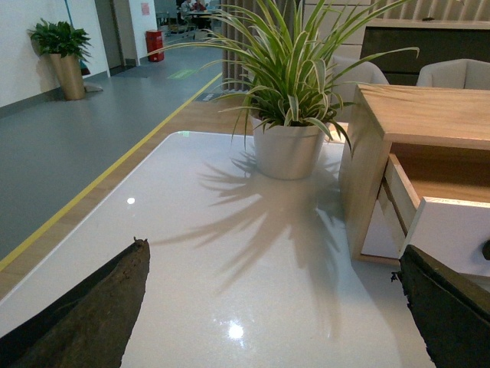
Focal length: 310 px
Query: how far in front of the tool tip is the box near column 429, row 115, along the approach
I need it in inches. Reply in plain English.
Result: 12.8 inches more.
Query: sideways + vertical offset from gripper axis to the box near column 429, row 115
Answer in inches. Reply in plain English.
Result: It's 9.5 inches right and 2.0 inches down in the gripper's frame.
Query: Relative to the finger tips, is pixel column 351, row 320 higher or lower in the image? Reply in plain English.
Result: In the image, pixel column 351, row 320 appears lower than the finger tips.
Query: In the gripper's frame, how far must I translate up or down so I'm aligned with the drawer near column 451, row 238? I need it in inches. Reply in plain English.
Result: The gripper should go 4.1 inches down.
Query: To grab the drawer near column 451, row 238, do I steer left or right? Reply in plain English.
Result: Right, as far as I can tell.
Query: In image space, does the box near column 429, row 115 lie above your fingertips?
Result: Yes.
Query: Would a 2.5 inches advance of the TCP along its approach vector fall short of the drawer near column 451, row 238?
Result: Yes.
